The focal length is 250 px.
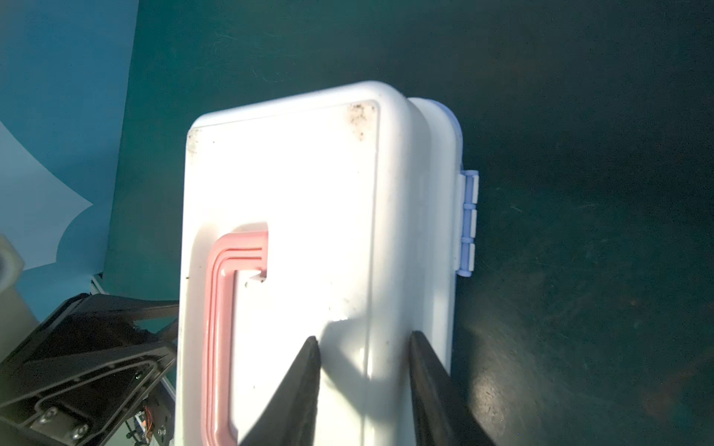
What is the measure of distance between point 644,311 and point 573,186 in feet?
0.24

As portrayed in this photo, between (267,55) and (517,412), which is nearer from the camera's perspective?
(517,412)

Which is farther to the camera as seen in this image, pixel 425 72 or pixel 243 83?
pixel 243 83

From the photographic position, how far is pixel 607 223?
0.15 m

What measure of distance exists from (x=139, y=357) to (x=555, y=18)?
343 millimetres

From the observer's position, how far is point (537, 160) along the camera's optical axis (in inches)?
6.50

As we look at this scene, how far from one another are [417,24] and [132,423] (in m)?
0.64

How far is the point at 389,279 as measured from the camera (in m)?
0.08

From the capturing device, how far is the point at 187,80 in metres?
0.38

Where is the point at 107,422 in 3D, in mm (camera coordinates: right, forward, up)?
(-157, 157, -124)

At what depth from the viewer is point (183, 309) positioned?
142 millimetres

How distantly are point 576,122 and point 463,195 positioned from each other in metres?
0.11

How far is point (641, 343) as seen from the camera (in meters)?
0.14

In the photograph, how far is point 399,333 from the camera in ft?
0.27

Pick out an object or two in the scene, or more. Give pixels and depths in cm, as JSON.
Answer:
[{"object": "pink handle", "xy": [218, 309], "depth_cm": 12.9}, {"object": "lavender hinge", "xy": [469, 224], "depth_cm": 11.8}]

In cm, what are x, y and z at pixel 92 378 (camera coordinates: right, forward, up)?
(-15.8, 14.9, -9.3)

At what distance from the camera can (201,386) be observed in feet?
0.46
